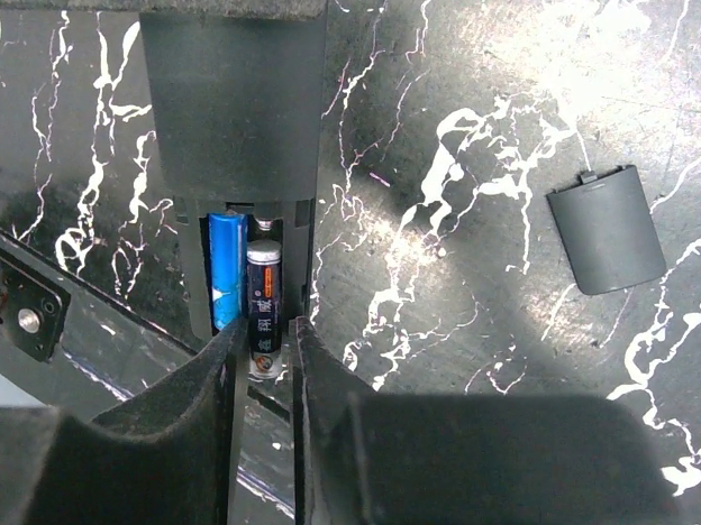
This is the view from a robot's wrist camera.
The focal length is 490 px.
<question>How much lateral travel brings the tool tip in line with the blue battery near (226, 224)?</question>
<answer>0.009 m left</answer>
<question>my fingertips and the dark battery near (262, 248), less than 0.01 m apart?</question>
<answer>no</answer>
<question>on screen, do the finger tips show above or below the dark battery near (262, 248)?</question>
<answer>below</answer>
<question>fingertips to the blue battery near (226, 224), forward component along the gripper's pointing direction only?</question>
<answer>about 0.005 m</answer>
